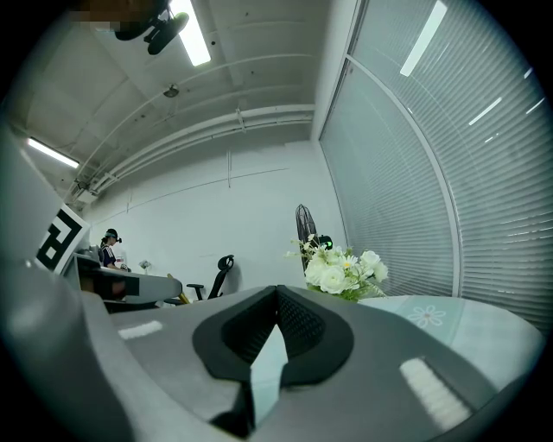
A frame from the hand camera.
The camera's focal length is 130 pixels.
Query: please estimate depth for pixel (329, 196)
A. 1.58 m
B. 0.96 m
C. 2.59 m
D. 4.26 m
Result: A
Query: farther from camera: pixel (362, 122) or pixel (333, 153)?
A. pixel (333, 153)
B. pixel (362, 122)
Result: A
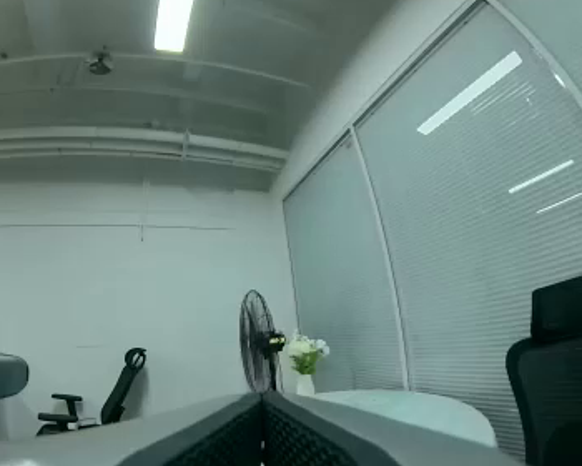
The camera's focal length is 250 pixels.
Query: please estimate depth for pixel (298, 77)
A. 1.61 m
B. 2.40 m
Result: B
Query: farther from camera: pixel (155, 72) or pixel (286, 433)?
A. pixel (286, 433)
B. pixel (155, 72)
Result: B
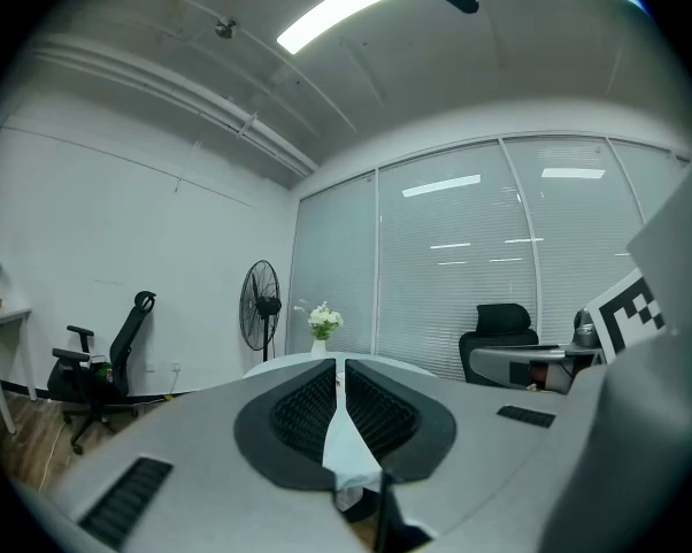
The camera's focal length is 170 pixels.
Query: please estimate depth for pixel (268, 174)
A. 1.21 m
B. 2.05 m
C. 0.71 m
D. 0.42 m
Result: B
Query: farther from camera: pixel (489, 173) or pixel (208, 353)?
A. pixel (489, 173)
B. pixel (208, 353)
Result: B
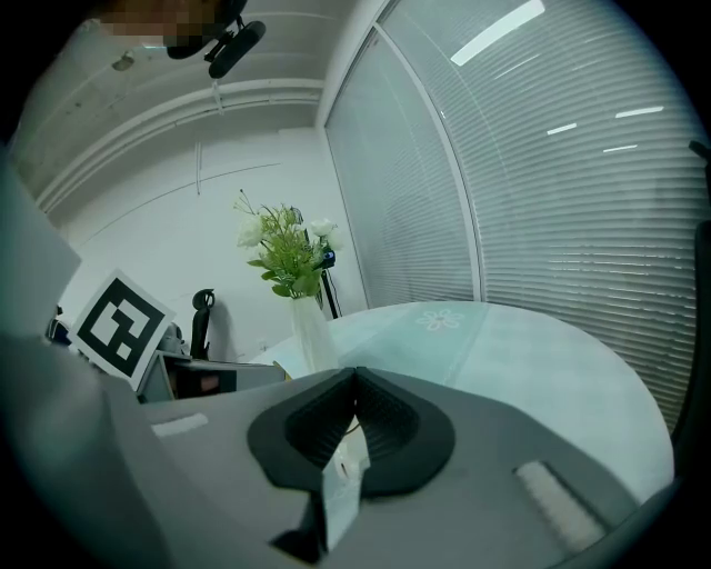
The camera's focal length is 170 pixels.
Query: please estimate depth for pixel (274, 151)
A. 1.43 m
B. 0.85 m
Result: A
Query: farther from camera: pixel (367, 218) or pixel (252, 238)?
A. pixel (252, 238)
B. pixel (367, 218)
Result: B
